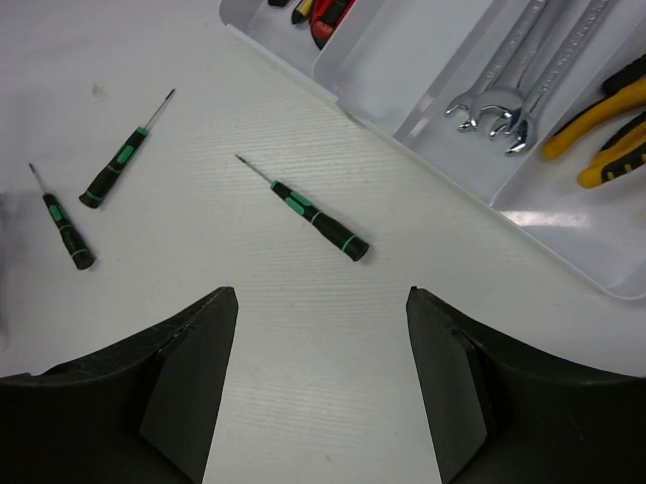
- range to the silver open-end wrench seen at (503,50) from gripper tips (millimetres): 236
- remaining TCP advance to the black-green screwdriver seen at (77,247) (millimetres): 174
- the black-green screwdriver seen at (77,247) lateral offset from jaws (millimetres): 248 left
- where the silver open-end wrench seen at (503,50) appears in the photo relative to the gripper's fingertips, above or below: above
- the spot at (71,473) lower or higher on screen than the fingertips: lower
